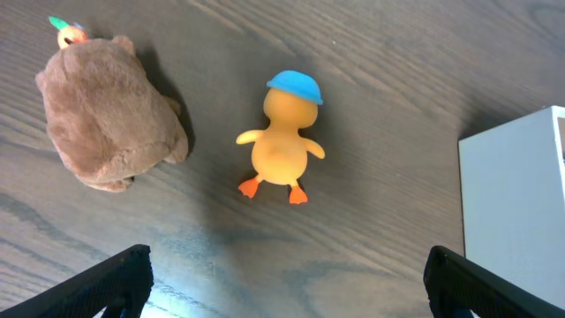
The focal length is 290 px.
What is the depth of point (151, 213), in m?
0.24
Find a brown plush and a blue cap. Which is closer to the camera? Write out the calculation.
Brown plush: pixel (115, 128), depth: about 18.4 cm
Blue cap: pixel (293, 82), depth: about 24.9 cm
Comparison: 18.4 < 24.9
Answer: brown plush
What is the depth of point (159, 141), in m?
0.21
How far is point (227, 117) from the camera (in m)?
0.28
